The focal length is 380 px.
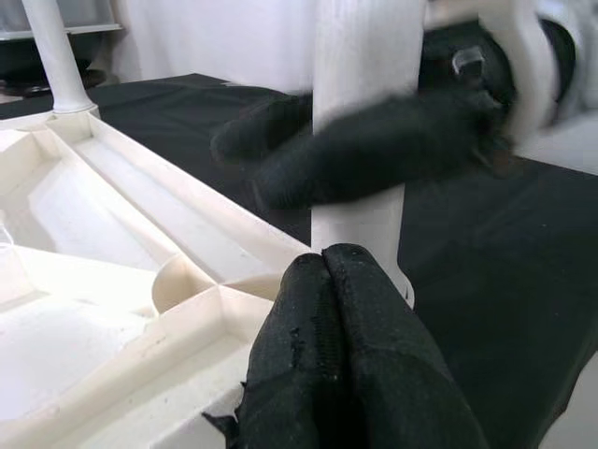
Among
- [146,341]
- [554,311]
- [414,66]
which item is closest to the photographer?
[414,66]

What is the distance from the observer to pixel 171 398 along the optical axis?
170 mm

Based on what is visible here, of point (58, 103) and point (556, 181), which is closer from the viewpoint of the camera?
point (556, 181)

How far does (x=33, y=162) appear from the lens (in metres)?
0.419

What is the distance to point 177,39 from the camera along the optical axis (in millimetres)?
913

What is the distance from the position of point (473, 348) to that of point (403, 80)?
160 mm

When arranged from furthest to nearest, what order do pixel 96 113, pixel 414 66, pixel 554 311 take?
pixel 96 113 > pixel 554 311 > pixel 414 66

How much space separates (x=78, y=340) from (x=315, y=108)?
0.599ft

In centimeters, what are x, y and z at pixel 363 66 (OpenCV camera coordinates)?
(2.0, -5.1, 12.3)

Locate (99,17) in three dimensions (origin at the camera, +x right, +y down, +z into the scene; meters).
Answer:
(-0.479, -0.491, 0.894)

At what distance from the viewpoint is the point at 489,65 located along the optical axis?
13.2 cm

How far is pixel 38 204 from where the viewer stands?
1.112 ft

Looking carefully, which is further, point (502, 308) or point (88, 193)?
point (88, 193)

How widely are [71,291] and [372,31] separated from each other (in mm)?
227

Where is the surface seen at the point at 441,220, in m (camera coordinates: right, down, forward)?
(0.123, -0.004, 0.335)

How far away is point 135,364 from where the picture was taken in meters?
0.177

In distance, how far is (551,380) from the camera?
200 millimetres

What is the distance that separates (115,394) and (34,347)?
0.077 meters

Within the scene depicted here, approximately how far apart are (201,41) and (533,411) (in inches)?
36.00

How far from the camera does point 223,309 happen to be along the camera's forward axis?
200 mm

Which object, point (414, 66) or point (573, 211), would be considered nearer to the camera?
point (414, 66)

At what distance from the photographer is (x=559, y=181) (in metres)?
0.399

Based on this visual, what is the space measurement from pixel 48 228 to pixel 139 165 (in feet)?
0.408
